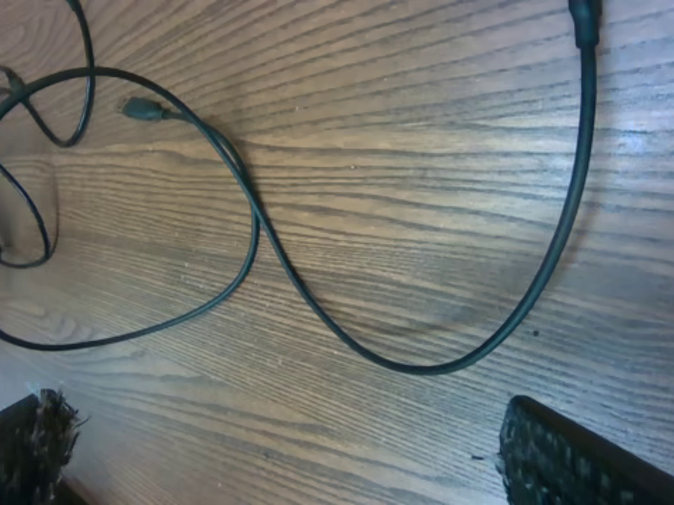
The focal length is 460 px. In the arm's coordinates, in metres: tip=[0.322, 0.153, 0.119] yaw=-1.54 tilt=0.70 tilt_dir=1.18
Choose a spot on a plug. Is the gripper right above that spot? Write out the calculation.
Plug: at (587, 41)
Where the gripper would land: (476, 293)
Gap right in the picture ~ 0.033 m
Gap up in the picture ~ 0.096 m
Picture right, in the arm's axes = (cos(yaw), sin(yaw)) = (cos(-1.54), sin(-1.54)) = (0.031, -1.000)
Picture up, in the arm's axes = (-sin(yaw), cos(yaw)) = (1.000, 0.031)
Move = gap right * picture right + gap up * picture up = 0.033 * (0.031, -1.000) + 0.096 * (1.000, 0.031) = (0.097, -0.030) m
Target = tip + move = (0.322, 0.153) + (0.097, -0.030) = (0.419, 0.123) m
Length of the move = sqrt(0.097**2 + (-0.030)**2) = 0.102 m
Lined up (within 0.02 m)? 0.102 >= 0.02, so no
